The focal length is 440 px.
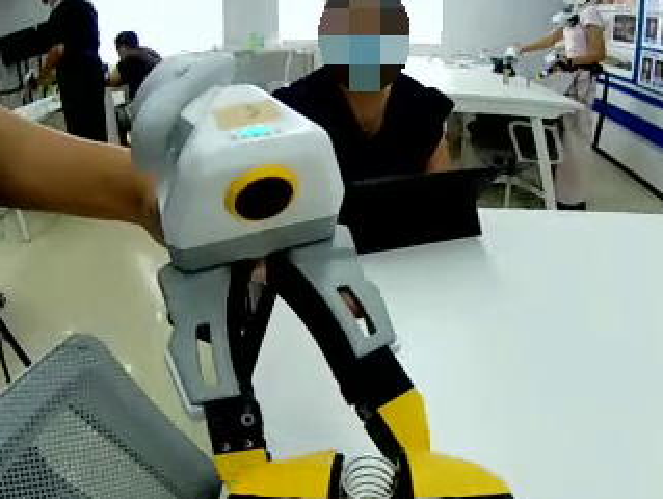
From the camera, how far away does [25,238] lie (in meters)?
2.425

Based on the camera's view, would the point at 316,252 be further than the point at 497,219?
No

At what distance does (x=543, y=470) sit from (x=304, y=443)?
0.669 feet

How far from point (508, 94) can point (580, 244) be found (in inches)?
64.68

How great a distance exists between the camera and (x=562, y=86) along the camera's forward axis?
2275mm

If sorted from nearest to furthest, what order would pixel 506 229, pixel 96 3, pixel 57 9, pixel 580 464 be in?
pixel 580 464 < pixel 506 229 < pixel 57 9 < pixel 96 3

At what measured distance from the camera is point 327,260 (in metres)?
0.199

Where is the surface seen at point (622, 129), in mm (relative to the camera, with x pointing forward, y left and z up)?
(3112, -2512, 1054)

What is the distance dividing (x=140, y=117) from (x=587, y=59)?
2.462 meters

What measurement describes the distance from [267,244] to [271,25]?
184.37 inches

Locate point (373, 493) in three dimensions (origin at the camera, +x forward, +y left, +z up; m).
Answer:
(0.106, -0.010, -0.067)

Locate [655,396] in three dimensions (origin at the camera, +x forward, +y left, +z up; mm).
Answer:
(342, -329, -154)

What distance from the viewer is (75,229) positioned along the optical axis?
2.588m

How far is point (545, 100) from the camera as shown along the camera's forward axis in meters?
1.864

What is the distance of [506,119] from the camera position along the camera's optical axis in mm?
2256

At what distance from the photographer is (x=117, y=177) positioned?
24.2 centimetres

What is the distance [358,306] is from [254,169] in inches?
3.12

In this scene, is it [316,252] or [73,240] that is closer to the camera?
[316,252]

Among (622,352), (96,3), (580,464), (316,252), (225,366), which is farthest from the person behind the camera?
(96,3)

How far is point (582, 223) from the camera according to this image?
0.689m

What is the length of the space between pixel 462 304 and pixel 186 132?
43.2 cm

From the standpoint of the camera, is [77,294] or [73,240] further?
[73,240]

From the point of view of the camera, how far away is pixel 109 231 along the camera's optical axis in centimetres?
255.2
